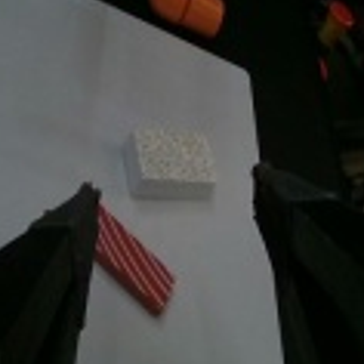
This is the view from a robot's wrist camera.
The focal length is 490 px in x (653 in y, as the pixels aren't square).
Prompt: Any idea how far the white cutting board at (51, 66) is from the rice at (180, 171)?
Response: I'd say 13.2 centimeters.

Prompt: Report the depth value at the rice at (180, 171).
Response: It's 40.7 centimeters away.

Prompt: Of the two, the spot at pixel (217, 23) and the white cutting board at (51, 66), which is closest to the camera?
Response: The white cutting board at (51, 66) is the nearer one.

